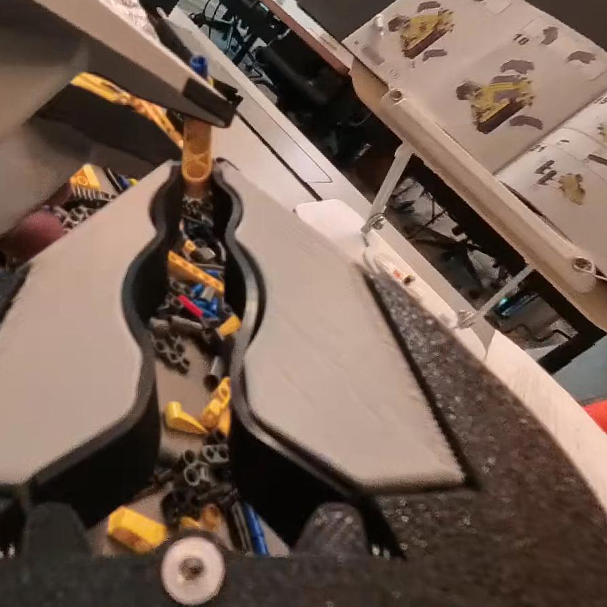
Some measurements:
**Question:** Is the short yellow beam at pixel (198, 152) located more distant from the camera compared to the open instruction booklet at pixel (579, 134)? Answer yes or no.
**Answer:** No

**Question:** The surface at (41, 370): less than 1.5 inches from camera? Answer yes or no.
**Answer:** No

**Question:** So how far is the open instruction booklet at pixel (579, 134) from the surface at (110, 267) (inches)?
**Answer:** About 17 inches

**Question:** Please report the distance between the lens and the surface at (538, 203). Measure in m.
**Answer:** About 0.43 meters

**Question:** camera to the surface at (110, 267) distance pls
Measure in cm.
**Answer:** About 9 centimeters

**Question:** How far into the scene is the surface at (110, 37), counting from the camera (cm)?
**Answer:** About 12 centimeters

